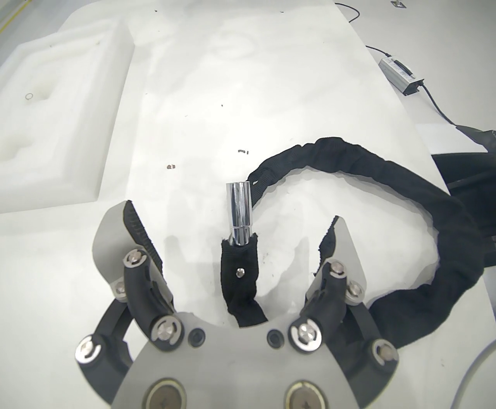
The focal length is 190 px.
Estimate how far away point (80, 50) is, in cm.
25.1
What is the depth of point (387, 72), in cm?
105.0
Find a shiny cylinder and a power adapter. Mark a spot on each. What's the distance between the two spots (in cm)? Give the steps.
Shiny cylinder: pixel (238, 191), depth: about 12.2 cm
Power adapter: pixel (398, 74), depth: about 99.9 cm
Offset in the image plane: about 122.1 cm
Depth offset = 99.9 - 12.2 = 87.7 cm
Distance = sqrt(offset in the image plane^2 + depth offset^2) = sqrt(122.1^2 + 87.7^2) = 150.3 cm
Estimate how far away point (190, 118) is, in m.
0.226
